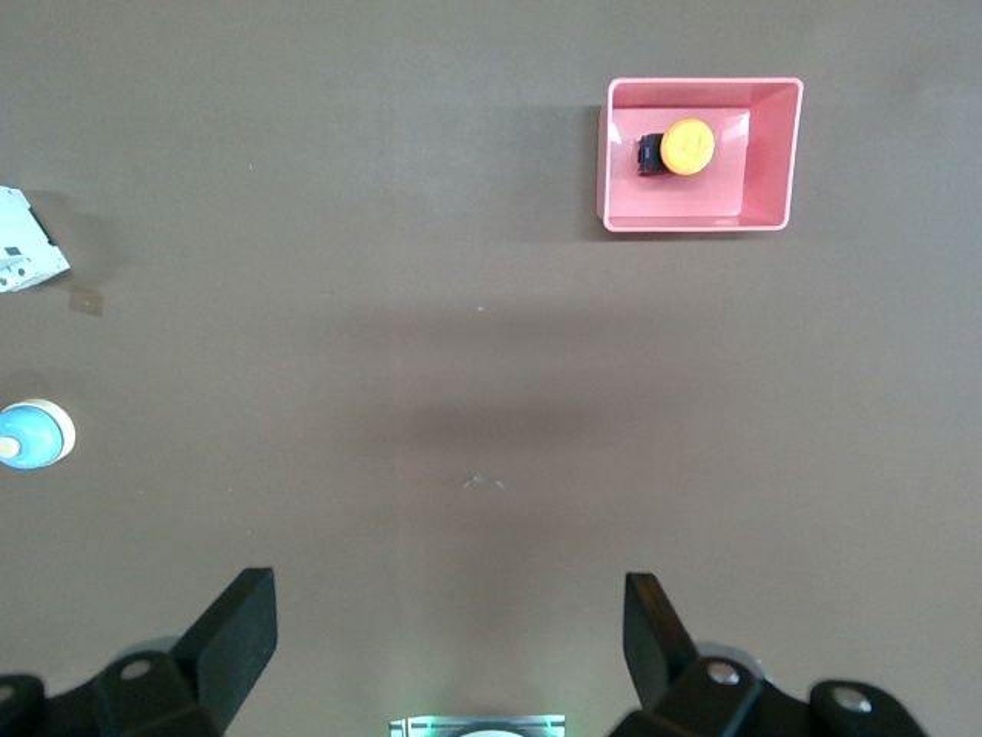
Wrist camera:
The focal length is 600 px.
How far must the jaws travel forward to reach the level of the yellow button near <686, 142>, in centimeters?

Estimated 29.0 cm.

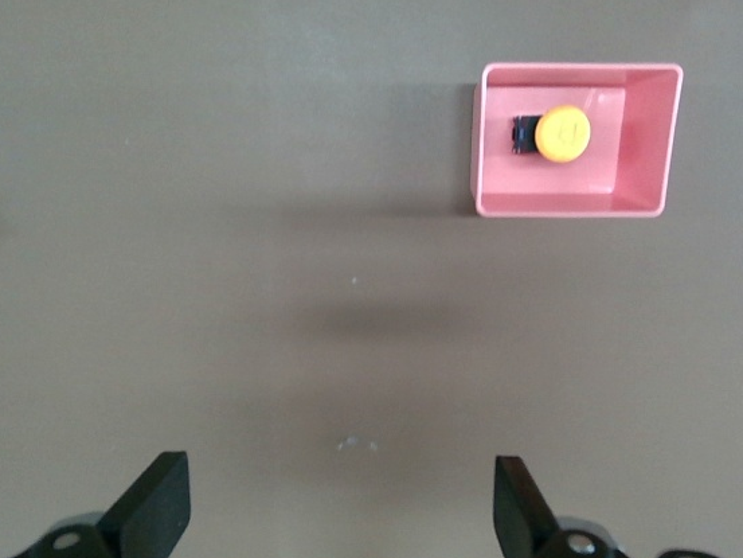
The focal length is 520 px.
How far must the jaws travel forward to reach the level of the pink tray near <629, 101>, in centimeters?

Estimated 28.5 cm.

